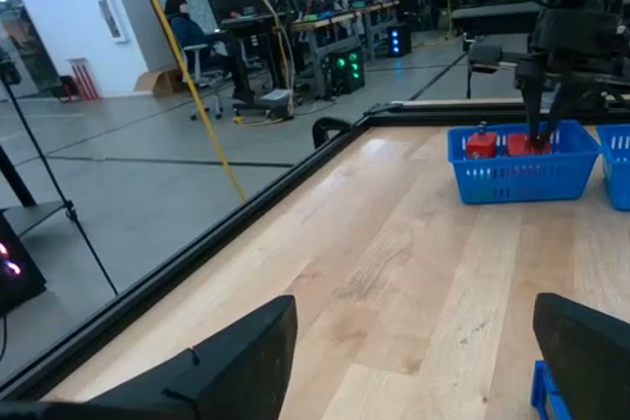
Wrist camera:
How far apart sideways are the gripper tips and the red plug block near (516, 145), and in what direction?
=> Right: 5.8 in
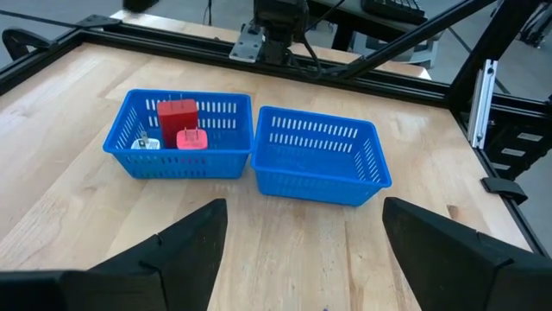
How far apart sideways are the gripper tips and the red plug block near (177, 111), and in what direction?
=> Left: 5.1 in
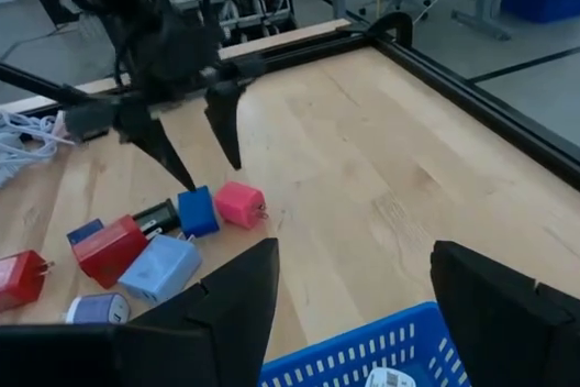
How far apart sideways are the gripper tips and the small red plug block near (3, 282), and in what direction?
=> Left: 11.7 in
